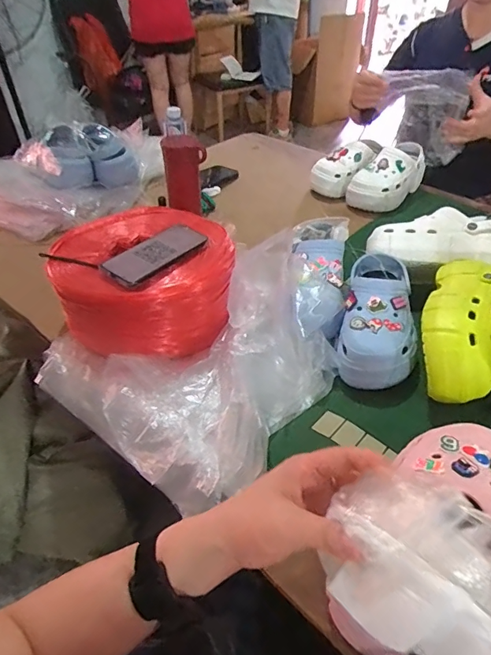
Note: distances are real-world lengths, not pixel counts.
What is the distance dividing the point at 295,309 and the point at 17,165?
2.680 feet

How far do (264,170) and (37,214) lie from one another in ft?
2.140

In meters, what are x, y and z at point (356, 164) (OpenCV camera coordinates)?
(0.276, -0.406, 1.075)

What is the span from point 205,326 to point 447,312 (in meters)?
0.345

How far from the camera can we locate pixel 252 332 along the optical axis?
2.163 feet

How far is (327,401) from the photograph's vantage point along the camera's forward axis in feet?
2.028

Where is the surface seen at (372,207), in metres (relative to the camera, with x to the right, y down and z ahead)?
(0.307, -0.289, 1.036)

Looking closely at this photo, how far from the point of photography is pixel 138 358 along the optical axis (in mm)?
613

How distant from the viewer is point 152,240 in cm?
66.8

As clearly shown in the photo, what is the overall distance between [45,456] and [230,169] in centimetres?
86.6

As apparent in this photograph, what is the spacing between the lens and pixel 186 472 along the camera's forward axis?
1.708 ft

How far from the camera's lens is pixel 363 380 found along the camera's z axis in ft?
1.992

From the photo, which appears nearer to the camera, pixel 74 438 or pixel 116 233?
pixel 116 233

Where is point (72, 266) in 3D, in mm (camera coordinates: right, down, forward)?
(-268, -94, 665)

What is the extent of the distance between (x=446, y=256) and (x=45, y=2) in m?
2.493

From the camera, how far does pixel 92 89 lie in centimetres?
248.7

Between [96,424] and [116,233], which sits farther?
[116,233]

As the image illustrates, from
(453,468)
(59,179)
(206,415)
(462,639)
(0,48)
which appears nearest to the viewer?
(462,639)

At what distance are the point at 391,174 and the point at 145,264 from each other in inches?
26.48

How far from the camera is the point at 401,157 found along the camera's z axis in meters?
1.041

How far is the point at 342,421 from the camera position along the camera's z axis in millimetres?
583

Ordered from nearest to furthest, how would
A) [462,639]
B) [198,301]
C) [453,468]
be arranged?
[462,639] < [453,468] < [198,301]

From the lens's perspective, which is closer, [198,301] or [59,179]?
[198,301]
